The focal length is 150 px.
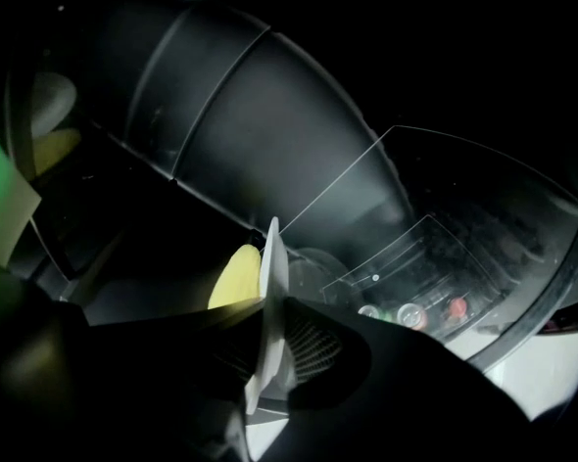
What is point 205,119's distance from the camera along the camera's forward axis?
164 millimetres

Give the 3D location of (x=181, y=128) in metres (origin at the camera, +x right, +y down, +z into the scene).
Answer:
(-0.161, -0.154, 0.164)

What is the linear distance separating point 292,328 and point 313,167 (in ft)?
0.695

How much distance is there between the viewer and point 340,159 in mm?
211

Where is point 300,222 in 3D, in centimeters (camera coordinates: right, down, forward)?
(2.1, -1.6, 27.8)

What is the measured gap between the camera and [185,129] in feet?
0.546

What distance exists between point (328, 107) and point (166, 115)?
0.244 m

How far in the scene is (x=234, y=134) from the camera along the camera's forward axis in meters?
0.182

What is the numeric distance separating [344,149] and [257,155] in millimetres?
133

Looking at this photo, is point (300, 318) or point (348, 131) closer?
point (300, 318)

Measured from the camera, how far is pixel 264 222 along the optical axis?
0.272 meters

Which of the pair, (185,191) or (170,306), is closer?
(170,306)

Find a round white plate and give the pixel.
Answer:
[271,262]

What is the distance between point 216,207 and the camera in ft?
0.800

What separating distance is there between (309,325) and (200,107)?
0.914ft

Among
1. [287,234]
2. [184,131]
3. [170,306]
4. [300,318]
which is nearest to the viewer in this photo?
[300,318]

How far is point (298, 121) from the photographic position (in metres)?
0.178

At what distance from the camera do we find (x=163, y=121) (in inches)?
6.00
